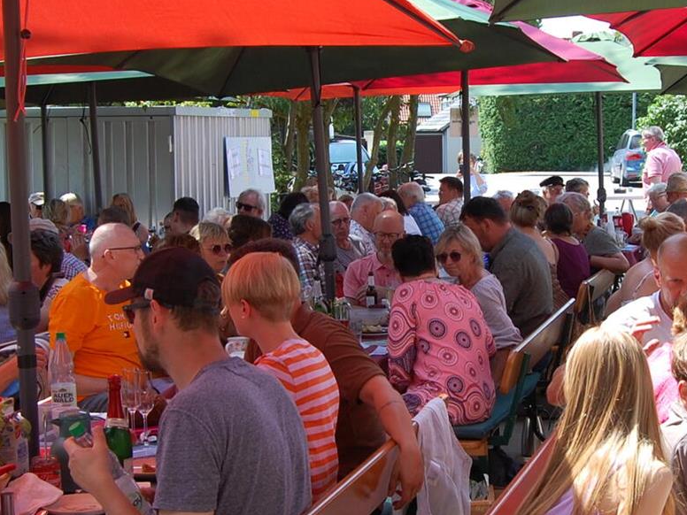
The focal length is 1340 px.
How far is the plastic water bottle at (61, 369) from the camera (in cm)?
461.3
